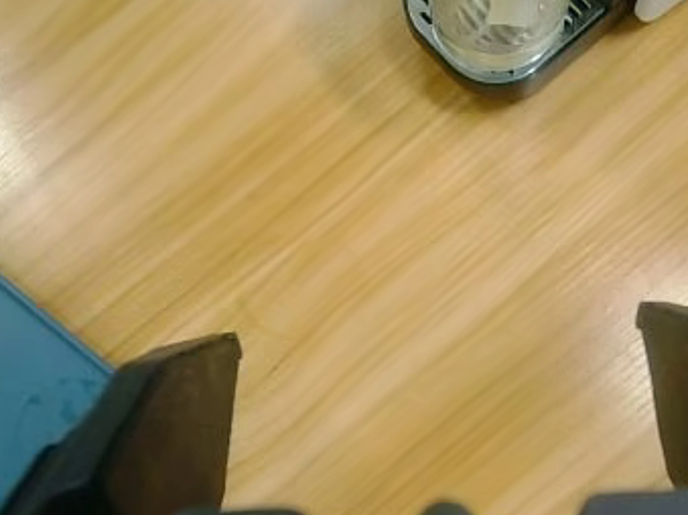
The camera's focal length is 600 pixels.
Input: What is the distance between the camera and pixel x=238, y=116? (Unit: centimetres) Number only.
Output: 34.4
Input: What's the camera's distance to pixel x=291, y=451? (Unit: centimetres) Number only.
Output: 28.7
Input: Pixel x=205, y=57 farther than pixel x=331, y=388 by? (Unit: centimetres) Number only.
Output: 6.5
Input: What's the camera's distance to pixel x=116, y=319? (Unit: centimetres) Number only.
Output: 32.5
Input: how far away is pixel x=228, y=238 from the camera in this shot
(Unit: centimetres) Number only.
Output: 32.6
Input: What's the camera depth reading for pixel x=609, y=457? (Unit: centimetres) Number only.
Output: 25.6
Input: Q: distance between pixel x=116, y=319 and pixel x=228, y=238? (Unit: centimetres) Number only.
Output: 6.9
